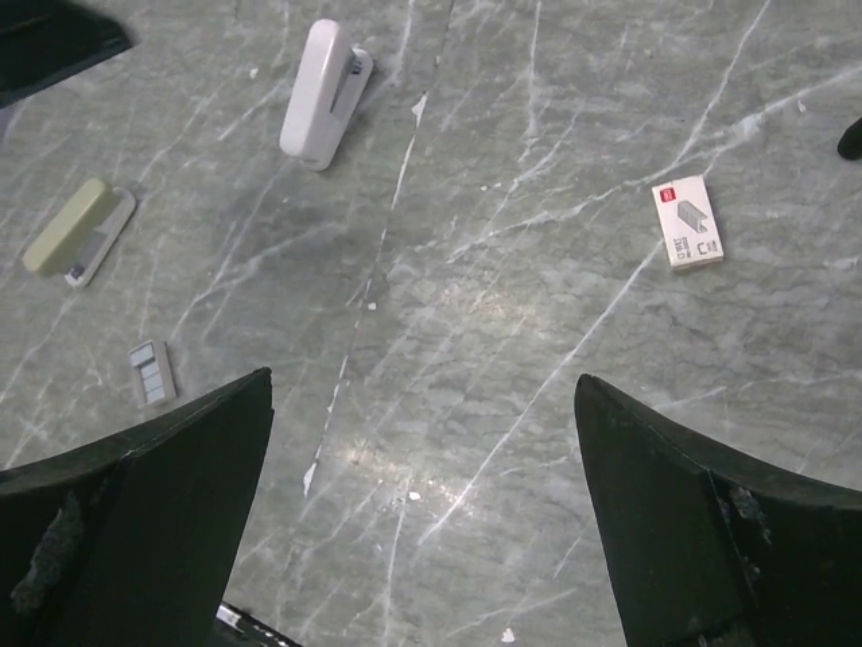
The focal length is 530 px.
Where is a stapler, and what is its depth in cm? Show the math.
Position in the image: (333, 73)
Edges: (303, 162), (346, 33)
Size in the image = sqrt((346 - 303)^2 + (162 - 33)^2) = 136 px
Physical size ≈ 10.0 cm
Distance = focal length * physical size / size in the image = 530 * 10.0 / 136 = 39.0 cm
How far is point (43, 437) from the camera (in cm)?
50.4
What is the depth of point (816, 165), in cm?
32.1
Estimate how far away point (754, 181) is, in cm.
33.1
